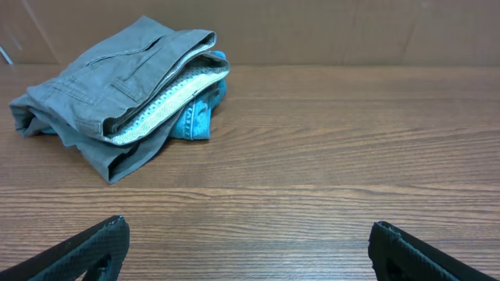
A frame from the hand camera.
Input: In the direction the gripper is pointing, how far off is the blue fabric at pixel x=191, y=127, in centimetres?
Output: About 25.8 centimetres along the axis.
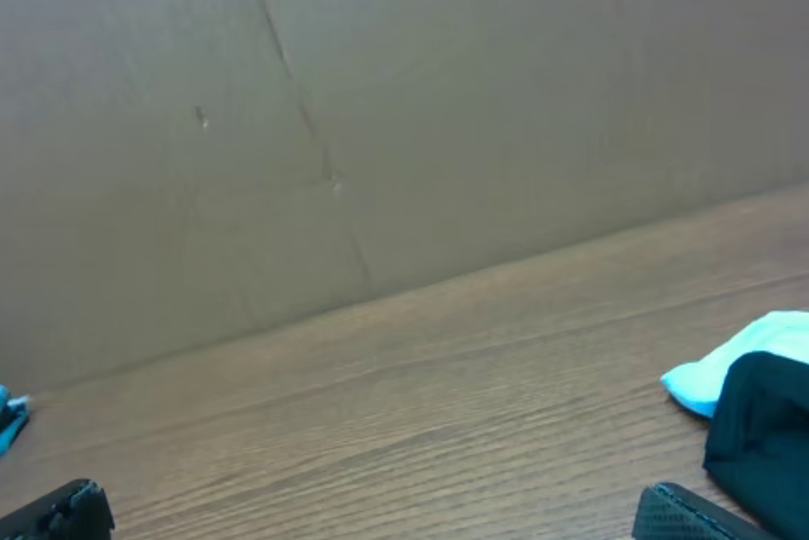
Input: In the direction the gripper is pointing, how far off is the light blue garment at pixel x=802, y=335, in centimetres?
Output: About 25.2 centimetres along the axis.
